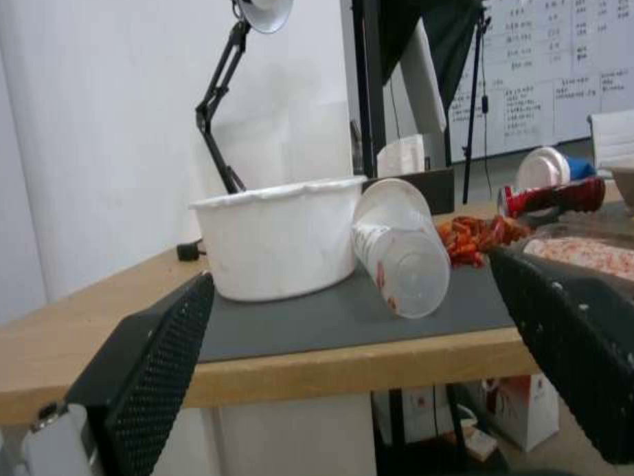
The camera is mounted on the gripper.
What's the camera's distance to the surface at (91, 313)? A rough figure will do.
Maybe 43 cm.
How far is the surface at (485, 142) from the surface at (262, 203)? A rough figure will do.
About 262 cm, straight-line.
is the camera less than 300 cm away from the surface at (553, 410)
yes
